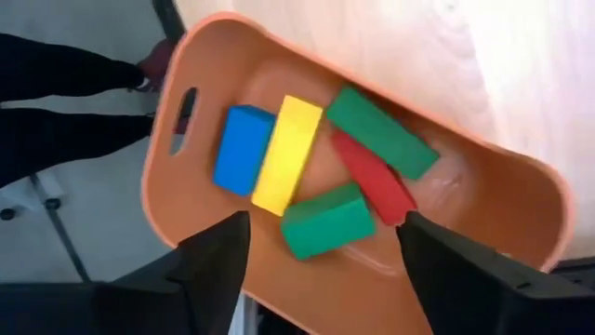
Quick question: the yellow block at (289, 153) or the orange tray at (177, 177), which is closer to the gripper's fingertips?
yellow block
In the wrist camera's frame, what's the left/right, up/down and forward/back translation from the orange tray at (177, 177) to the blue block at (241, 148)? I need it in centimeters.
right by 4.2; up by 2.0; forward by 0.9
